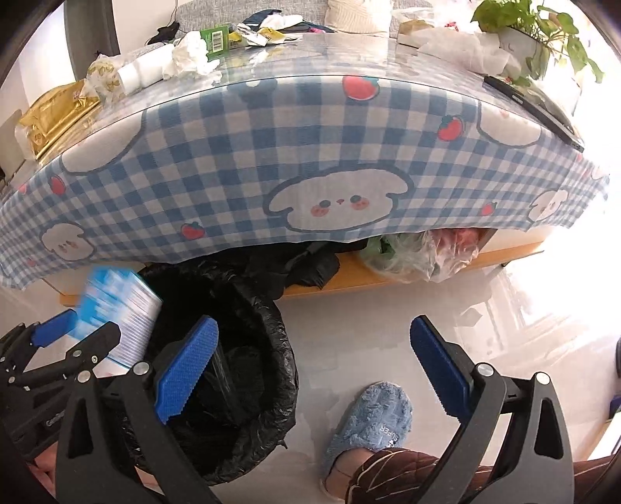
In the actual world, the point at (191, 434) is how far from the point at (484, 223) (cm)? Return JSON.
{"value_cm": 50.5}

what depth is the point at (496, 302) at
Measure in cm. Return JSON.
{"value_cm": 54.4}

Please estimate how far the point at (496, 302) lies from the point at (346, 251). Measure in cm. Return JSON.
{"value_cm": 52.9}

